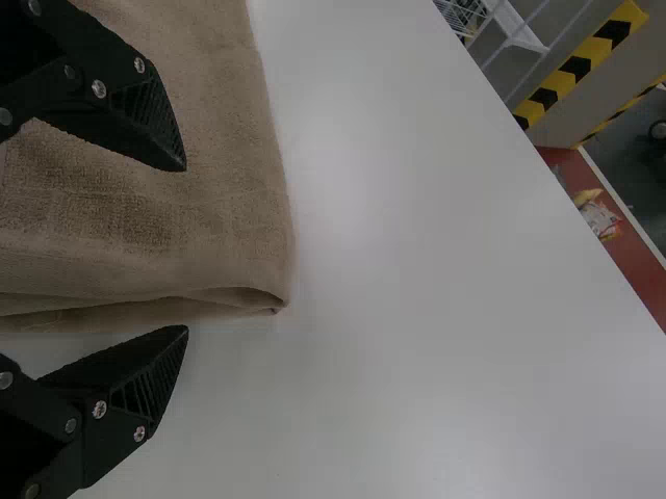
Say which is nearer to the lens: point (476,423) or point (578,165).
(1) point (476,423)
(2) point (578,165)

(1)

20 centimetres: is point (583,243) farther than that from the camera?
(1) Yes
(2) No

(1)

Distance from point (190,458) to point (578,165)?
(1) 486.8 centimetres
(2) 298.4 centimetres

(2)

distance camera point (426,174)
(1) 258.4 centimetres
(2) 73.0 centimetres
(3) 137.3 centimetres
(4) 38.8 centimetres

(4)

